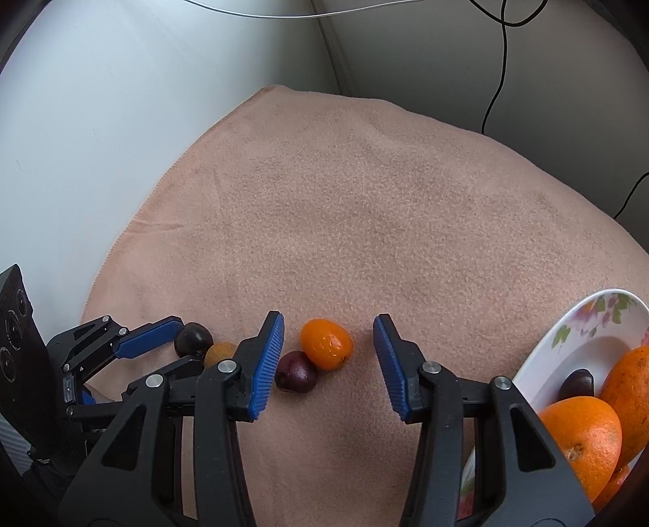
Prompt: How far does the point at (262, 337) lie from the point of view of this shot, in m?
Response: 0.097 meters

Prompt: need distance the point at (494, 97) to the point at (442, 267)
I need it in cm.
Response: 25.6 centimeters

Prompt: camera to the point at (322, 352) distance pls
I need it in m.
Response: 0.114 meters

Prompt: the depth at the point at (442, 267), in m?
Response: 0.130 meters

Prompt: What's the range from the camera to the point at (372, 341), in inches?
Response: 5.0 inches

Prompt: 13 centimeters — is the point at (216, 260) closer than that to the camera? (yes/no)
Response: no

